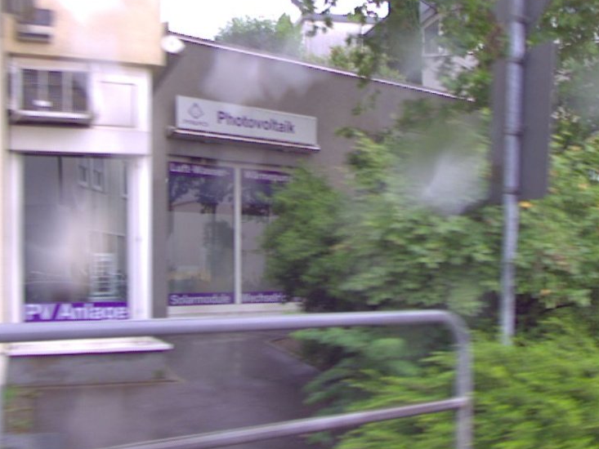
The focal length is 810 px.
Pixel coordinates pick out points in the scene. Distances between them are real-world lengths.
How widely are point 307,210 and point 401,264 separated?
3099mm

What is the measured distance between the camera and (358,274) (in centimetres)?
509

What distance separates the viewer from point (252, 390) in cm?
725

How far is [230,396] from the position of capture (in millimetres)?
6951

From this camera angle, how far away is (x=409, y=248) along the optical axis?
5007 mm

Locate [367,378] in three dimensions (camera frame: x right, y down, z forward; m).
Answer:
(0.43, 0.95, 5.16)

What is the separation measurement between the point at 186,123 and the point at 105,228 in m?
5.56

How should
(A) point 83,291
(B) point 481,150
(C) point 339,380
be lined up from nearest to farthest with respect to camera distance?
(B) point 481,150
(C) point 339,380
(A) point 83,291

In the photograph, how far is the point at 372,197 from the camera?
5.29 metres

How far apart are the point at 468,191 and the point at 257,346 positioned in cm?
583

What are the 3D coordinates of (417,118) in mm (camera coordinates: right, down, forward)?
(1268, -1091, 8882)

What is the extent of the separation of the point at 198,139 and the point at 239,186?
1188 mm

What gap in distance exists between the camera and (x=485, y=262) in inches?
192

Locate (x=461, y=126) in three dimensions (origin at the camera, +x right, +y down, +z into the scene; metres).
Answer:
(1.05, -0.61, 5.38)

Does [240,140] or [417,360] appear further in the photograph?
[240,140]

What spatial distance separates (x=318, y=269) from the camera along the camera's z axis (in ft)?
23.3

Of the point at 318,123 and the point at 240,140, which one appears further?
the point at 318,123

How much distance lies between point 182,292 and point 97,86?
6420 mm

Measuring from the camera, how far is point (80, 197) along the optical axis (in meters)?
7.86

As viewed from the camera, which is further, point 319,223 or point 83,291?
point 83,291

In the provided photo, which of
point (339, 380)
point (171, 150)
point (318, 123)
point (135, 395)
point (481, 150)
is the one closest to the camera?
point (481, 150)

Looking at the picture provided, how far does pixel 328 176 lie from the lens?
8823 mm

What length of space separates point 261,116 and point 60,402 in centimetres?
836
